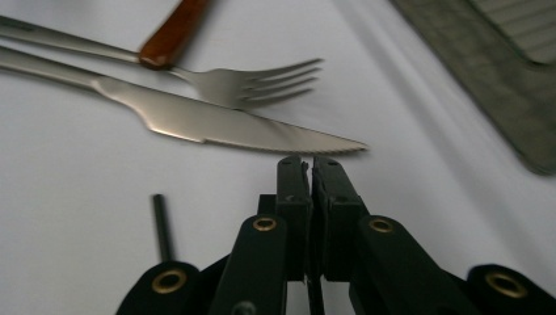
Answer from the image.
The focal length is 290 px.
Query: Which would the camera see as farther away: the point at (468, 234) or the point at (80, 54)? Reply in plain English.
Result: Of the pair the point at (468, 234) and the point at (80, 54), the one farther out is the point at (80, 54).
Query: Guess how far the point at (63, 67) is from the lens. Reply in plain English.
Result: Seen from the camera, the point at (63, 67) lies at a depth of 5.4 inches.
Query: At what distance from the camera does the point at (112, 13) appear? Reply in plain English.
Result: The scene depth at the point at (112, 13) is 6.4 inches.
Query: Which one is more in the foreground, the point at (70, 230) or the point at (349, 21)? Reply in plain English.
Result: Weighing the point at (70, 230) against the point at (349, 21) for camera distance, the nearer is the point at (70, 230).
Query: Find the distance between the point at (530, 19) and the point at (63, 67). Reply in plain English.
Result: The distance of the point at (530, 19) from the point at (63, 67) is about 9.9 inches.
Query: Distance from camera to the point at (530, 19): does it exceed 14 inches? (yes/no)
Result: No.
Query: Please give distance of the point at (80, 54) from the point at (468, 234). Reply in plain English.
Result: The vector from the point at (80, 54) to the point at (468, 234) has a length of 7.8 inches.
